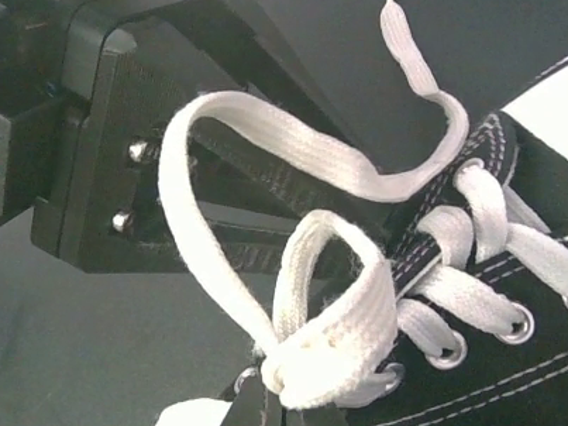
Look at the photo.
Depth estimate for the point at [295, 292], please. about 10.1 centimeters
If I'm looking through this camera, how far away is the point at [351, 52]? about 24.5 centimeters
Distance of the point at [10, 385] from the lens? about 26.7 centimeters
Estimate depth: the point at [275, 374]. about 8.5 centimeters
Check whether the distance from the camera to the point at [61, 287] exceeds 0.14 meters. yes
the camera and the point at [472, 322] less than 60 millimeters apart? no
